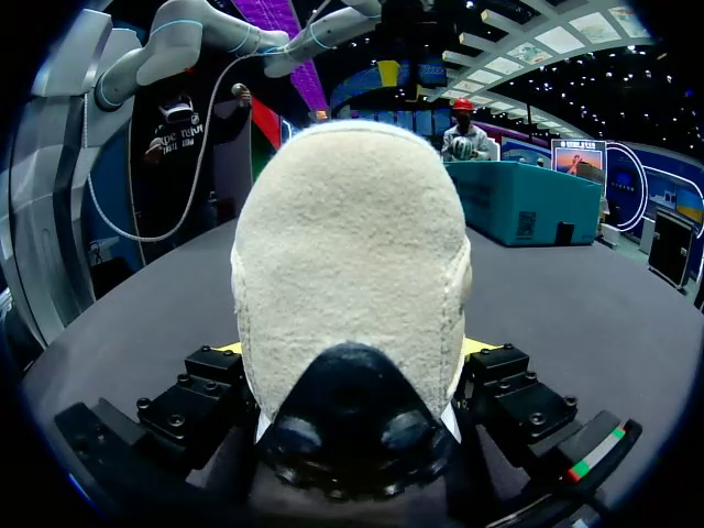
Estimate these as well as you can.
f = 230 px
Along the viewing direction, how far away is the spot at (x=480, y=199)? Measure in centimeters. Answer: 41.2
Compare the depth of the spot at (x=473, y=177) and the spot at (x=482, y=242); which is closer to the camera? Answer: spot at (x=482, y=242)
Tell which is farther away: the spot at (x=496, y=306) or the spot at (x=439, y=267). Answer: spot at (x=496, y=306)
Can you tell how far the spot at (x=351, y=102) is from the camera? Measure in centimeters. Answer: 494.4
